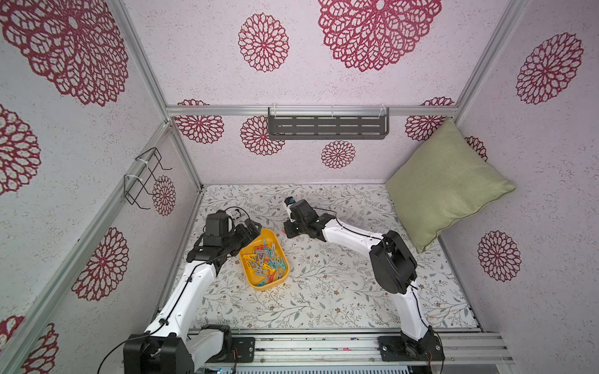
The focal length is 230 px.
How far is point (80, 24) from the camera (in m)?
0.595
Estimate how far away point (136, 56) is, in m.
0.777
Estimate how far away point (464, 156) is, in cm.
87.1
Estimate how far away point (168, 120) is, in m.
0.955
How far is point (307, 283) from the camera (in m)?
0.903
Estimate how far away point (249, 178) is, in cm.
125.5
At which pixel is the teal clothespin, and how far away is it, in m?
(273, 261), 0.940 m
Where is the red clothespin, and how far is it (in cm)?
(271, 275), 91.3 cm
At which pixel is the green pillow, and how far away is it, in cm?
(444, 181), 87.5 cm
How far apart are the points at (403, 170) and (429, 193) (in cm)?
25.8
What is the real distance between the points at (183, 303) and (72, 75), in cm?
62.4
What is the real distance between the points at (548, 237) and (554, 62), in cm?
46.6
